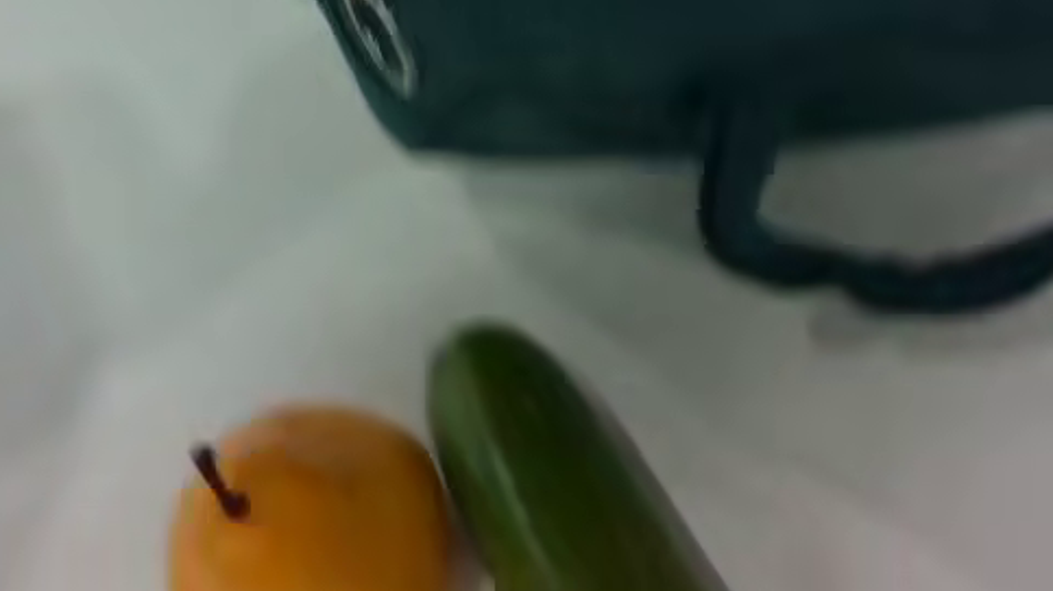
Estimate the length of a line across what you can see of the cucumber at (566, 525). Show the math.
True size ≈ 5.2 cm
Opposite edges: (490, 575), (651, 471)
Size in pixels = sqrt((651 - 490)^2 + (575 - 471)^2) = 192 px
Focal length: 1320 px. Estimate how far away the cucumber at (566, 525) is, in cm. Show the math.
Depth = focal length * true size / size in pixels = 1320 * 5.2 / 192 = 35.8 cm
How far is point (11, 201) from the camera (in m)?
0.48
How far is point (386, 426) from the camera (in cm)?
35.6
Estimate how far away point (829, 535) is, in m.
0.34
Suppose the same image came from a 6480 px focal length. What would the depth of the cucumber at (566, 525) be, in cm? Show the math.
Depth = focal length * true size / size in pixels = 6480 * 5.2 / 192 = 175.5 cm
